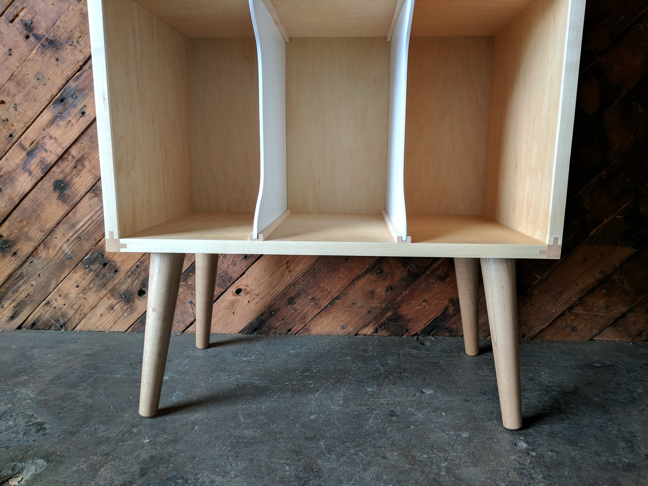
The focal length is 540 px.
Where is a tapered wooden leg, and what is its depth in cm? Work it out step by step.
Position in the image: (503, 334)
Endpoints: (497, 258), (512, 427)
Span in pixels = sqrt((512 - 497)^2 + (427 - 258)^2) = 170 px
Real span ≈ 24.0 cm
Distance = focal length * real span / span in pixels = 540 * 24.0 / 170 = 76.2 cm
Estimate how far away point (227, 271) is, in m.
1.117
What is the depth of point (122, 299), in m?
1.124
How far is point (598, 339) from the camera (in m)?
1.078
